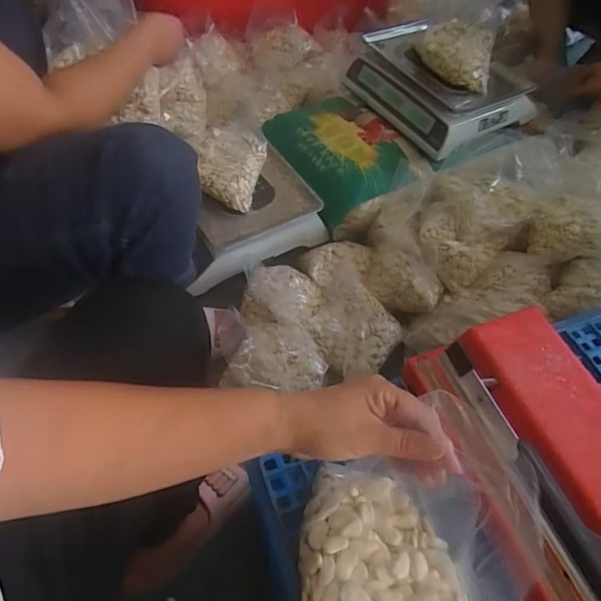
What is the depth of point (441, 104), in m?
1.004
